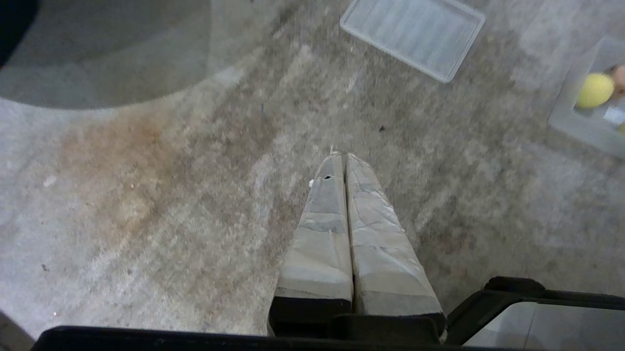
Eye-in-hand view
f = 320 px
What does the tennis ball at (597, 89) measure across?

51 mm

